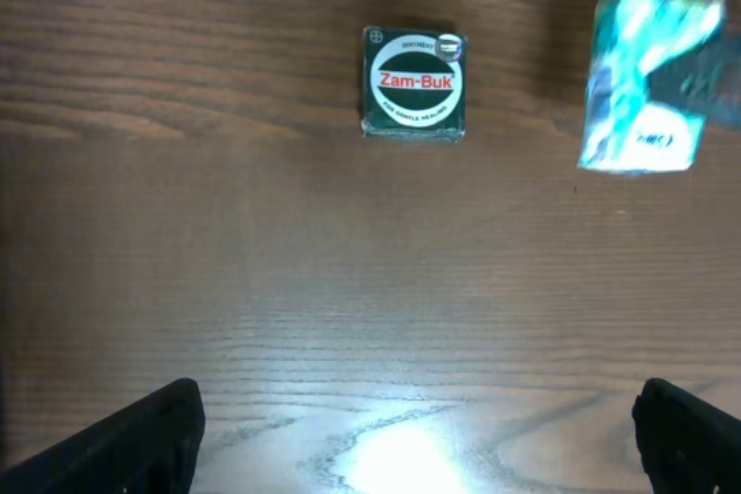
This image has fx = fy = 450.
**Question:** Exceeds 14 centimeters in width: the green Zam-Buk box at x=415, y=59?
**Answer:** No.

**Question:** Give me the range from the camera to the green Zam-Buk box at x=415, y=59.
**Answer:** ~27.0 centimeters.

